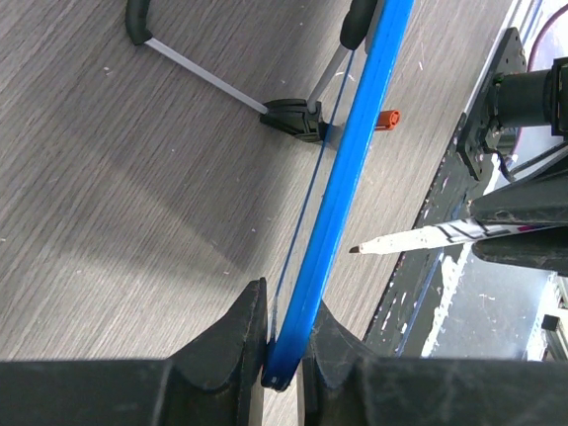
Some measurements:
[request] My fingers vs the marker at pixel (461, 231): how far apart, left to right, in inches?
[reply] right: 3 in
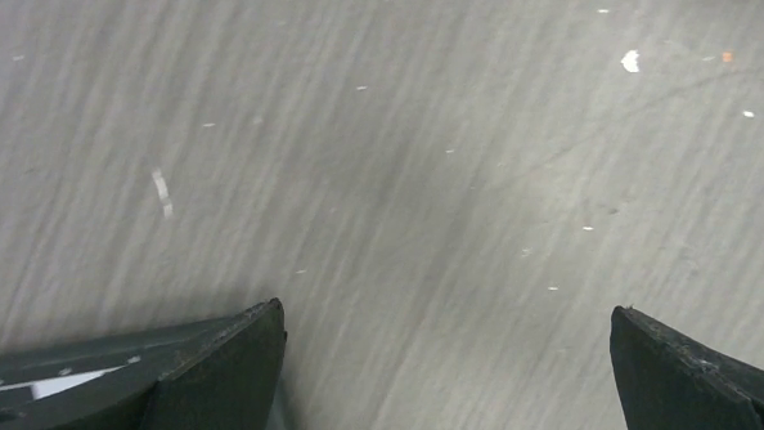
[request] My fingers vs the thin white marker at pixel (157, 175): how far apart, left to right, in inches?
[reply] left: 6 in
